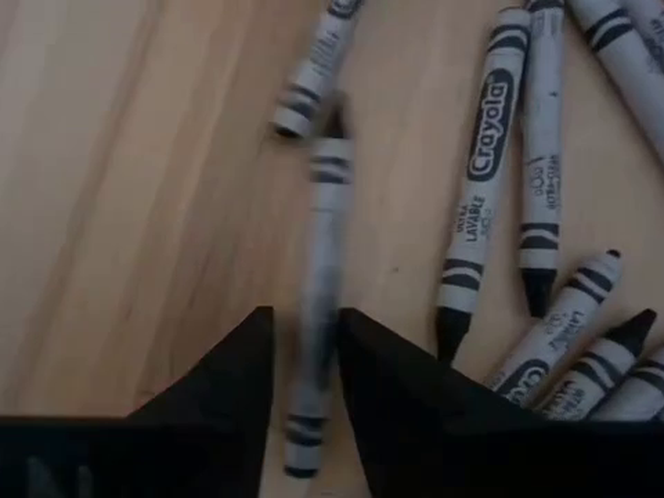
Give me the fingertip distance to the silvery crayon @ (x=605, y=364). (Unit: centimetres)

6.7

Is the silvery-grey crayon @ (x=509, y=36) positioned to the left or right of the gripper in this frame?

right

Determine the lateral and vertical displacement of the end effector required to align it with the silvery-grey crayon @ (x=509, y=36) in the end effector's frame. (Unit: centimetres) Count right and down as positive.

(+4.6, -6.7)

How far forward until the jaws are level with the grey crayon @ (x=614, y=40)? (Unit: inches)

0.9

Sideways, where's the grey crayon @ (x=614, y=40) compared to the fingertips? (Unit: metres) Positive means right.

+0.074

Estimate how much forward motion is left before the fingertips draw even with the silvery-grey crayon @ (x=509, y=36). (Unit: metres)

0.017

